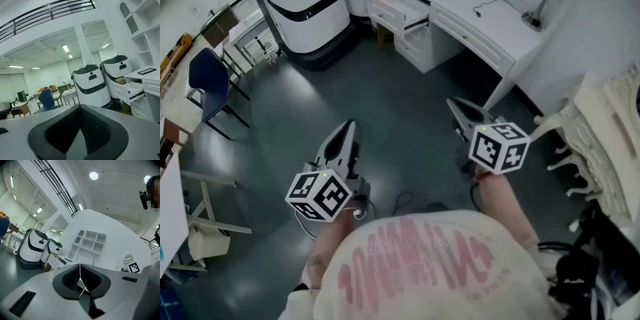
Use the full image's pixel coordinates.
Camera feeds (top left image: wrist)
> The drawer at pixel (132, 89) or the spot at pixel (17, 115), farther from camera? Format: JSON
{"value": "spot at pixel (17, 115)"}
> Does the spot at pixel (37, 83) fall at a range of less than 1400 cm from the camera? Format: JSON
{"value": true}
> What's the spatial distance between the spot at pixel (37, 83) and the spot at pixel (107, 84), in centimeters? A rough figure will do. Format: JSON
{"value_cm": 581}
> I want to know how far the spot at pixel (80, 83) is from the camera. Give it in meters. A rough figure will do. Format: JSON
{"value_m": 1.50}
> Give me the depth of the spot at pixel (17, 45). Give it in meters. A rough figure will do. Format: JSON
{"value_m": 2.07}
